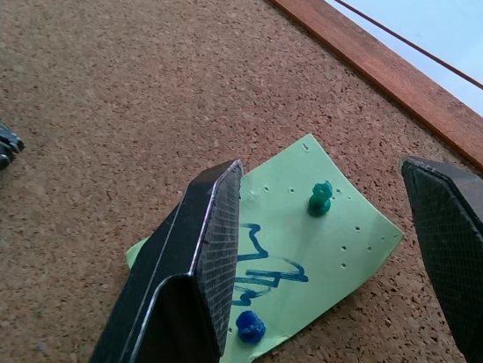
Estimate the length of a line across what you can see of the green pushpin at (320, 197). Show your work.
Real span ~ 1.1 cm
Edges: (317, 216), (323, 183)
Span in pixels = sqrt((323 - 317)**2 + (216 - 183)**2) = 34 px
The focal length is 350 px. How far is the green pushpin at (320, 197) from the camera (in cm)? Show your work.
Depth = focal length * real span / span in pixels = 350 * 1.1 / 34 = 11.3 cm
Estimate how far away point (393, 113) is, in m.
0.138
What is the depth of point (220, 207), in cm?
8.1
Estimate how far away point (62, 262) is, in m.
0.114
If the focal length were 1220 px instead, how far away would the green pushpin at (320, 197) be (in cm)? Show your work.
Depth = focal length * real span / span in pixels = 1220 * 1.1 / 34 = 39.5 cm
